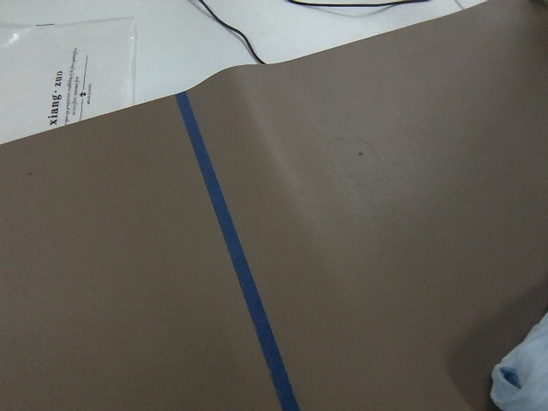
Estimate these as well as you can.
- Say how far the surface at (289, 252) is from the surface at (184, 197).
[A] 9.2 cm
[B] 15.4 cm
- [A] 9.2 cm
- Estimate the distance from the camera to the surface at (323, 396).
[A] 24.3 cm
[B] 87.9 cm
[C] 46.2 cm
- [A] 24.3 cm
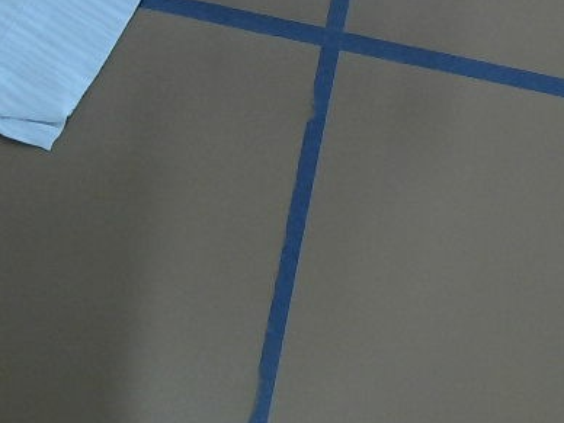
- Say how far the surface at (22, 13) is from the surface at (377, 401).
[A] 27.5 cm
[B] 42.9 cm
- [A] 27.5 cm
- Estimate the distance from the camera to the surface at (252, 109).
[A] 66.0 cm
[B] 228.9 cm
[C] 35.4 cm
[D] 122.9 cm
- [C] 35.4 cm
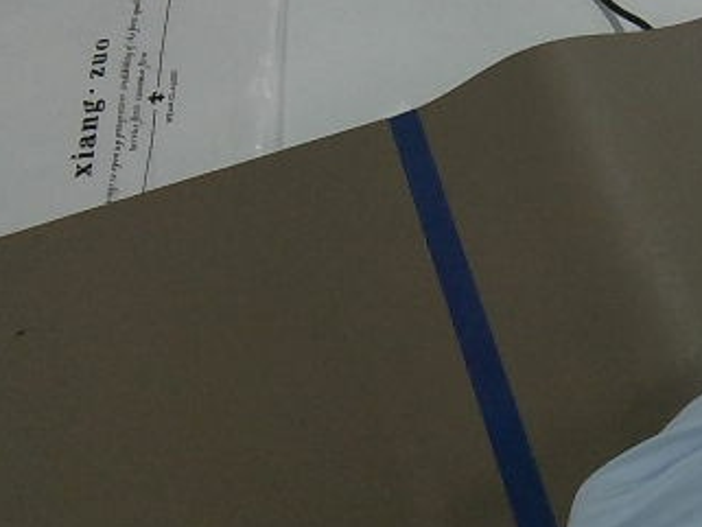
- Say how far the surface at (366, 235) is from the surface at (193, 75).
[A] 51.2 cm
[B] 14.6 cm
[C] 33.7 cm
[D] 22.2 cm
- [D] 22.2 cm
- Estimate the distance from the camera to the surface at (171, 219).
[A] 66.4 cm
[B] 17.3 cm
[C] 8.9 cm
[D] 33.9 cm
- [D] 33.9 cm
